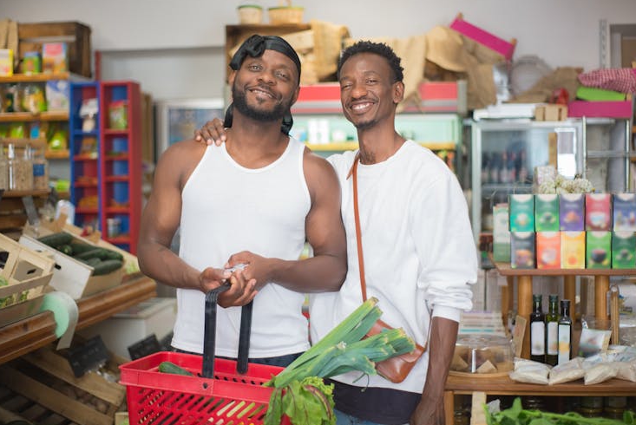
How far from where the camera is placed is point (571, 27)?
7443mm

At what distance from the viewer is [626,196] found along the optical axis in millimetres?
3258

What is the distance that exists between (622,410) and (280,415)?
211cm

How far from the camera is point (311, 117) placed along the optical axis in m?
6.24

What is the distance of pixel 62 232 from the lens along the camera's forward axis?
3.91 m

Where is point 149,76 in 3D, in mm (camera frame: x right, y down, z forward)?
(-1806, -1457, 8338)

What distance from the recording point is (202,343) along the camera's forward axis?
200cm

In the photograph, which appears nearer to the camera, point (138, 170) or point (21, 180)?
point (21, 180)

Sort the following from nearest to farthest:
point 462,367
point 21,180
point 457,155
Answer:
point 462,367 → point 21,180 → point 457,155

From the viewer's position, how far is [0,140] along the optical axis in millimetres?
3614

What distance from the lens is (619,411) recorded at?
3.10 metres

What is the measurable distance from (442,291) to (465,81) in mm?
4663

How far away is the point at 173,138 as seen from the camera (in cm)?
831

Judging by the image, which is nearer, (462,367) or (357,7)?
(462,367)

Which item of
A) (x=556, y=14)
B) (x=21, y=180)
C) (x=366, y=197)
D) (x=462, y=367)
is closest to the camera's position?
(x=366, y=197)

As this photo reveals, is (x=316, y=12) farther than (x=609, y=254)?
Yes

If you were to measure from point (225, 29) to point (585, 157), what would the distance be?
3392mm

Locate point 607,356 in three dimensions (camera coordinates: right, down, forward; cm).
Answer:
(115, 57, 308)

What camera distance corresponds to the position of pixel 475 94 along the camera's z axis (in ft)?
21.5

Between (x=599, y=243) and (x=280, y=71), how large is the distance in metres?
1.85

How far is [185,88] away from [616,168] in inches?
173

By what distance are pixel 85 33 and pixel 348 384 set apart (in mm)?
6629

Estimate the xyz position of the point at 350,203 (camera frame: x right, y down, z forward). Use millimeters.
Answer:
(88, -24, 2070)
